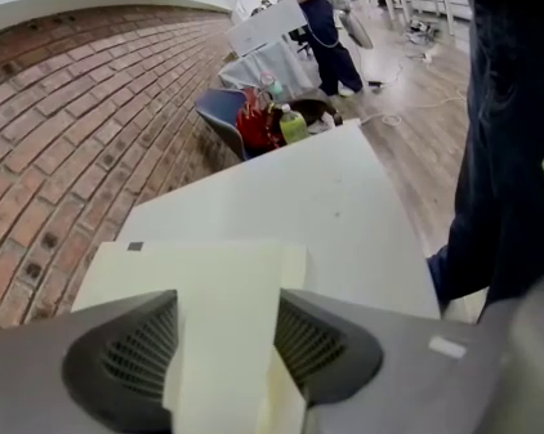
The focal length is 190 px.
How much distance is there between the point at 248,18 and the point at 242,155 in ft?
3.98

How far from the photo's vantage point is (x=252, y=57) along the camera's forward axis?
1.24 m

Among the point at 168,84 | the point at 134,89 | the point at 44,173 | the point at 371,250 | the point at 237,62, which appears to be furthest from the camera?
the point at 237,62

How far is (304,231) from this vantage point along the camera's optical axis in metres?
0.25

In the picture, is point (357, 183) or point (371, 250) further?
point (357, 183)

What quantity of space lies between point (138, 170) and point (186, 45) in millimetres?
1164

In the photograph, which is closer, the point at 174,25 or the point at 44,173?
the point at 44,173

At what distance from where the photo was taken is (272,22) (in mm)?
1046

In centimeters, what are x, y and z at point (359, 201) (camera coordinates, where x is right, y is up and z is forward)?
(10.9, 1.8, 24.2)

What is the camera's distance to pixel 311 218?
10.15 inches

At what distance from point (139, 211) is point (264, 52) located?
152.3 cm

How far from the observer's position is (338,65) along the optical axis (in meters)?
1.40

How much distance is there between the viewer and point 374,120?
132.3 cm

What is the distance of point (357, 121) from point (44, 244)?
180.8 cm

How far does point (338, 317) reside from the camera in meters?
0.08

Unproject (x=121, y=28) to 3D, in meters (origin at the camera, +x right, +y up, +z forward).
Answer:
(-0.629, 0.873, 0.456)

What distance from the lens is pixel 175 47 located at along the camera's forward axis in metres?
0.84
